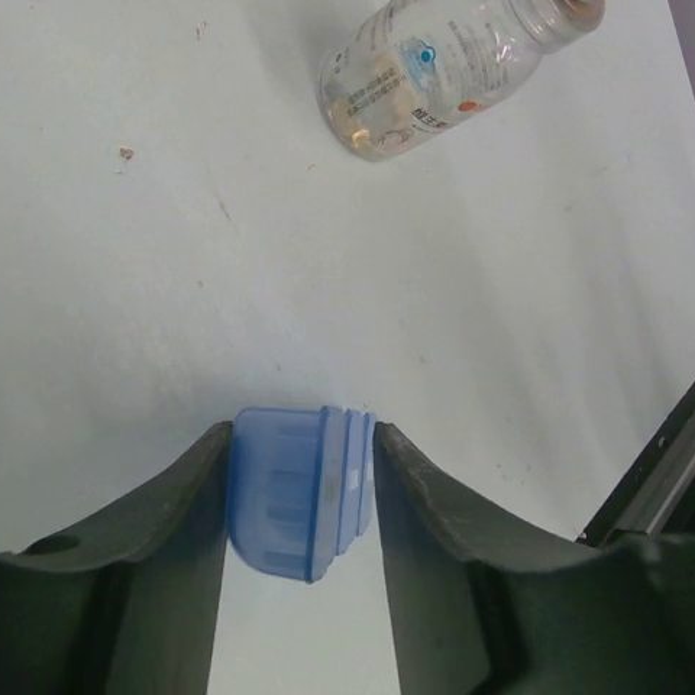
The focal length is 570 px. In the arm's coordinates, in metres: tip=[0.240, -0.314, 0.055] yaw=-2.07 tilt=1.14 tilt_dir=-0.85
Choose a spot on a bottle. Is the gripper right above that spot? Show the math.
Bottle: pixel (426, 64)
Going straight down, the gripper lands at: (303, 419)
Error right in the picture ≈ 0.048 m
Error up in the picture ≈ 0.119 m
Picture right, in the arm's axes = (cos(yaw), sin(yaw)) = (cos(-2.07), sin(-2.07)) = (-0.479, -0.878)
Picture up, in the arm's axes = (-sin(yaw), cos(yaw)) = (0.878, -0.479)
Move = error right × picture right + error up × picture up = 0.048 × (-0.479, -0.878) + 0.119 × (0.878, -0.479) = (0.081, -0.099) m
New position = tip + move = (0.240, -0.314) + (0.081, -0.099) = (0.321, -0.413) m
Distance to move = √(0.081² + (-0.099)²) = 0.128 m
Lined up (within 0.02 m)? 0.128 ≥ 0.02, so no
